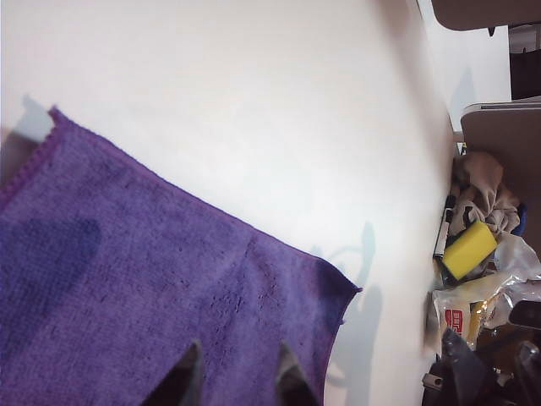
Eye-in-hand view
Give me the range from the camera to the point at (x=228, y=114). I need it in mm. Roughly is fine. 230 millimeters
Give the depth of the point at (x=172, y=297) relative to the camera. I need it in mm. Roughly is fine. 194 millimeters
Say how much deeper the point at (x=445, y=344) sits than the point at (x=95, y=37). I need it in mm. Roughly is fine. 106 millimeters
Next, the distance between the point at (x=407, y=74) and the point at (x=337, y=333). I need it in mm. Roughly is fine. 336 millimeters
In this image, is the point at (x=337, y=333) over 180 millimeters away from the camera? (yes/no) yes
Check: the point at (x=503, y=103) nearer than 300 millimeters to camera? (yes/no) no
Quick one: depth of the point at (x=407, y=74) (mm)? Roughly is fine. 498 millimeters
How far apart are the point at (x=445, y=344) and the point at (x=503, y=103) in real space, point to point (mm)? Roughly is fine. 545 millimeters
